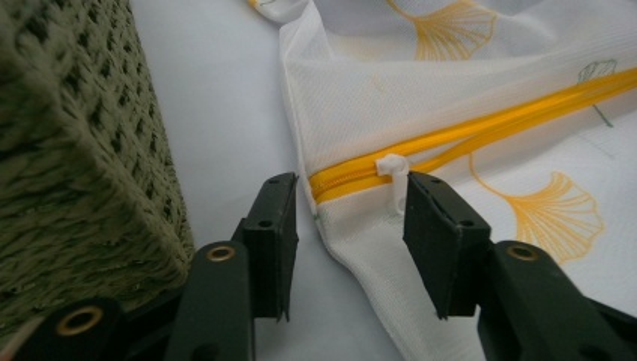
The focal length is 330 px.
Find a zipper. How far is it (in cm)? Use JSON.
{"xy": [350, 176], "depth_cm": 10.6}
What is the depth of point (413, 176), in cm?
9.2
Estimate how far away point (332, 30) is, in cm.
20.3
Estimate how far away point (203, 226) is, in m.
0.12
